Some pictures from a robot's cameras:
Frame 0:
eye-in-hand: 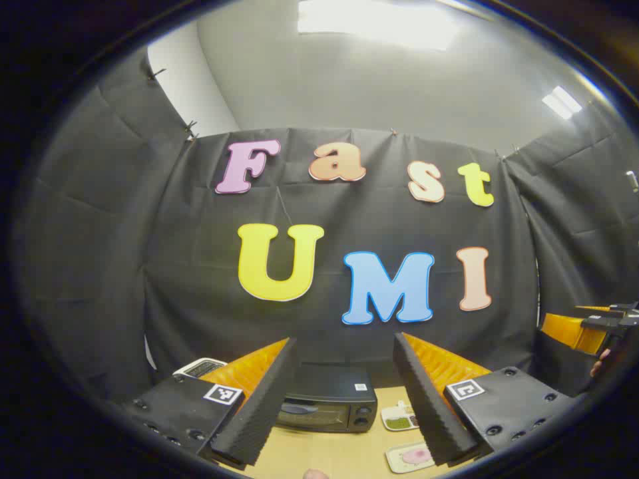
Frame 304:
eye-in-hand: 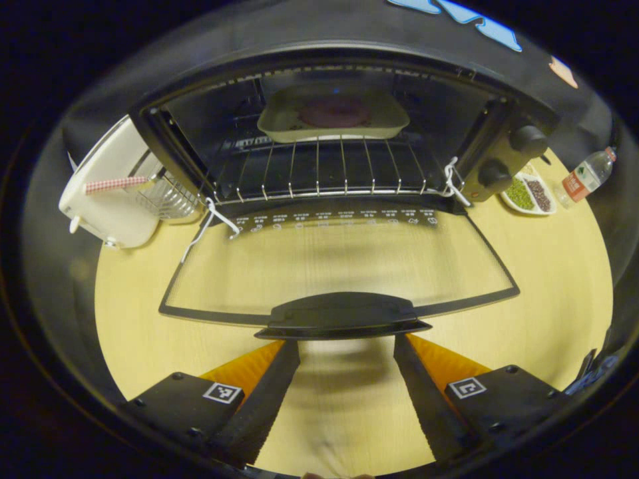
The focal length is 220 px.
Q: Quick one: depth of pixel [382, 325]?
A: 11.2 centimeters, roughly.
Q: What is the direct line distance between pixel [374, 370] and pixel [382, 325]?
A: My estimate is 9.4 centimeters.
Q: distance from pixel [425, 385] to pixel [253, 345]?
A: Roughly 16.5 centimeters in a straight line.
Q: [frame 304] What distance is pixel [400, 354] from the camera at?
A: 11.9 centimeters, roughly.
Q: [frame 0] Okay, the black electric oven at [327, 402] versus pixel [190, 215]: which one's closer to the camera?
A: That's the black electric oven at [327, 402].
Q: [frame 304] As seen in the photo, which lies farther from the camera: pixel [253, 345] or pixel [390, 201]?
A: Pixel [390, 201], by depth.
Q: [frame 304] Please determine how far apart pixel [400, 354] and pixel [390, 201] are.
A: About 18.2 centimeters.
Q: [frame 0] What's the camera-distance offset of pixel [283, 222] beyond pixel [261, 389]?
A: Close to 79.8 centimeters.
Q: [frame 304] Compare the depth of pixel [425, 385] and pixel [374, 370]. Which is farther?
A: The more distant is pixel [374, 370].
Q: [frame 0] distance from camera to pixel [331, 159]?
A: About 94.7 centimeters.
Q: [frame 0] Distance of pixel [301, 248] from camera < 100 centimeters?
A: yep
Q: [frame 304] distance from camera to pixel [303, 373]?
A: Depth: 16.3 centimeters.
